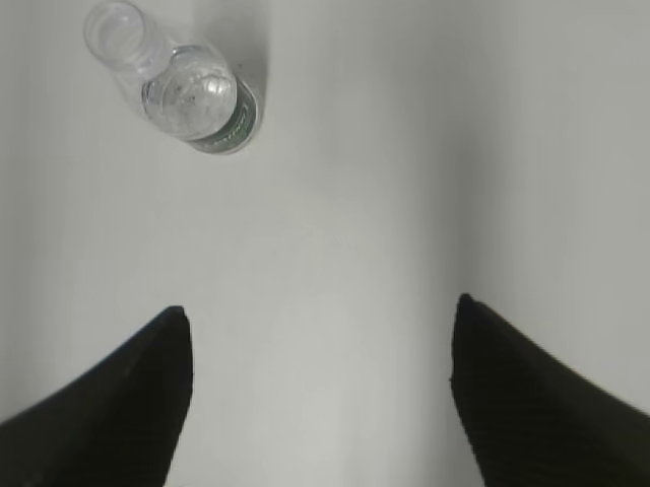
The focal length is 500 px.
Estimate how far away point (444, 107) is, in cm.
38.1
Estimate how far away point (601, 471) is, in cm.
6.0
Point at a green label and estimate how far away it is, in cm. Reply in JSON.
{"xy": [238, 129], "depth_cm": 35.3}
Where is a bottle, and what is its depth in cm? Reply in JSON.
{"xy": [177, 81], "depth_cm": 27.5}
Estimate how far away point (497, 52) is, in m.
0.378
